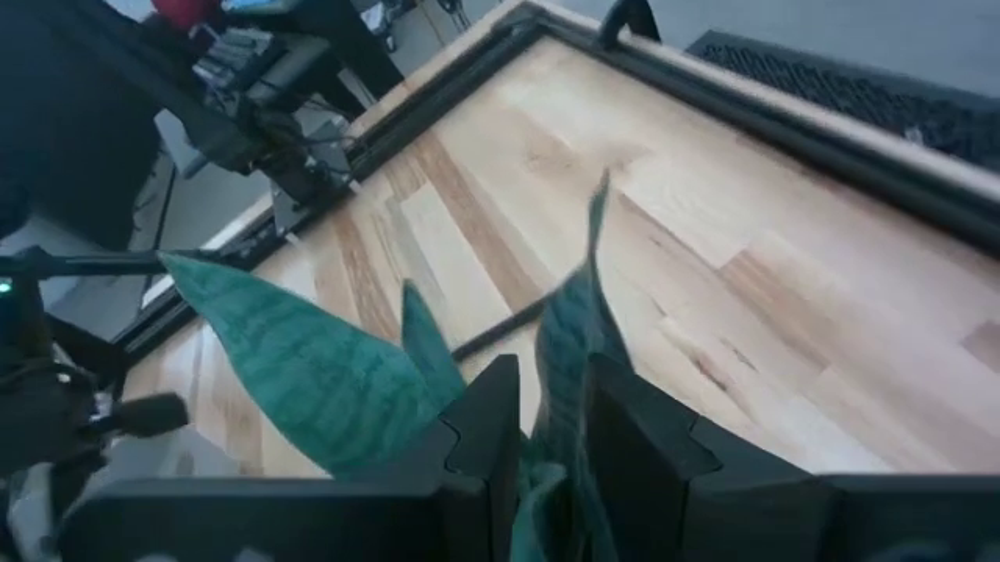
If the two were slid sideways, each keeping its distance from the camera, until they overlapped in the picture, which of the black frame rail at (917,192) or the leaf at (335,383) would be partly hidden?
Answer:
The black frame rail.
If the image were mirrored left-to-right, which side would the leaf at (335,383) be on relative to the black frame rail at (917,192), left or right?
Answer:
Right.
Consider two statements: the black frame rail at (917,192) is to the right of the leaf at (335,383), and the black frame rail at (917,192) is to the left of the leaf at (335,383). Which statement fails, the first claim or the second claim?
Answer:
The second claim.
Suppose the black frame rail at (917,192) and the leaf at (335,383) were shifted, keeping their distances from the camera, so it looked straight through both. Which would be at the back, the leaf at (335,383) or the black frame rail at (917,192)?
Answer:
The black frame rail.
